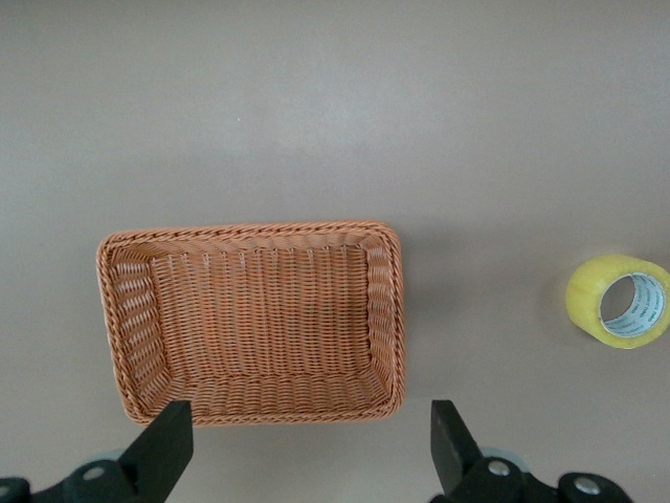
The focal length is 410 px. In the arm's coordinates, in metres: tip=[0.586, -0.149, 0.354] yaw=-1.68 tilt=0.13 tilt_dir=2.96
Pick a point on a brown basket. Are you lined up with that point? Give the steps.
Brown basket: at (140, 313)
Going straight down, the gripper lands at: (332, 245)
Gap right in the picture ~ -0.237 m
Gap up in the picture ~ -0.076 m
Picture right, in the arm's axes = (cos(yaw), sin(yaw)) = (cos(-1.68), sin(-1.68)) = (-0.109, -0.994)
Picture up, in the arm's axes = (-sin(yaw), cos(yaw)) = (0.994, -0.109)
Move = gap right * picture right + gap up * picture up = -0.237 * (-0.109, -0.994) + (-0.076) * (0.994, -0.109) = (-0.050, 0.244) m
Target = tip + move = (0.586, -0.149) + (-0.050, 0.244) = (0.536, 0.095) m
Distance to move = sqrt((-0.050)**2 + 0.244**2) = 0.249 m
Lined up (within 0.02 m)? 0.249 >= 0.02, so no
